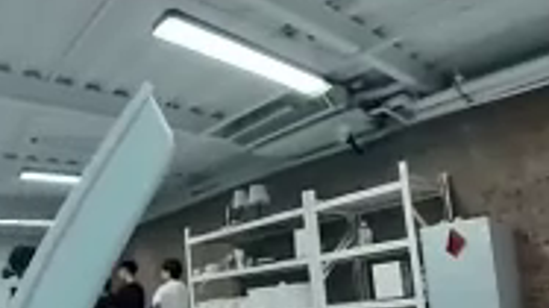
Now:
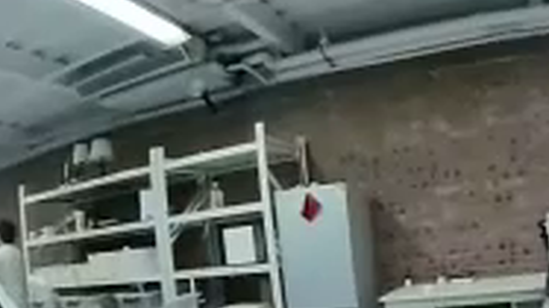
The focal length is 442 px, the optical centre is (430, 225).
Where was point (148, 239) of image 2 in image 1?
[302, 274]
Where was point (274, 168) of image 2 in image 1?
[419, 205]
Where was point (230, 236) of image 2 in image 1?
[379, 271]
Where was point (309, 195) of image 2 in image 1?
[453, 230]
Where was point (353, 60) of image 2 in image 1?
[489, 93]
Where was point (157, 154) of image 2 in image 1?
[308, 196]
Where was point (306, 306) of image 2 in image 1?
out of view
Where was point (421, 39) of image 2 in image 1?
out of view
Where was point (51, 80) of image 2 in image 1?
[209, 134]
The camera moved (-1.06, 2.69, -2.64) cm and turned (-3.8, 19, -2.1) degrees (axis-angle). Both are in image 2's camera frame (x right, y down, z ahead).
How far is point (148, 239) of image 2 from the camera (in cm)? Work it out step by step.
In image 1: (302, 274)
Lens distortion: too large to triangulate
Estimated depth ≈ 378.8 cm
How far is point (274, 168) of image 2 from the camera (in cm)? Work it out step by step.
In image 1: (419, 205)
Lens distortion: small
Without the rotation = (419, 205) rotated by (3.8, -19, 2.1) degrees = (266, 170)
Shift in x = 266 - 274 = -8 px, too small to triangulate
Estimated depth ≈ 362.6 cm
